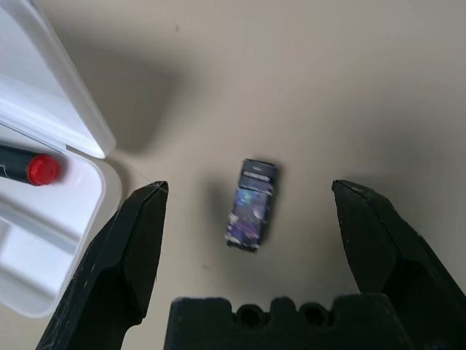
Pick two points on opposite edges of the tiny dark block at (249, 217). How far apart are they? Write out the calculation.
True size ≈ 4.3 cm
Opposite edges: (242, 249), (264, 161)
Size in the image = √((264 - 242)² + (249 - 161)²) = 91 px
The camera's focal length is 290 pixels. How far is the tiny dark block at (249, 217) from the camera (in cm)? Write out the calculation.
Distance = focal length · true size / size in the image = 290 · 4.3 / 91 = 13.7 cm
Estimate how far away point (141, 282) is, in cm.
8.7
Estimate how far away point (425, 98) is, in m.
0.14
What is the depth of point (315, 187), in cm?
14.5
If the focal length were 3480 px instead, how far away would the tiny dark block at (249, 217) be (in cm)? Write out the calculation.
Distance = focal length · true size / size in the image = 3480 · 4.3 / 91 = 164.4 cm
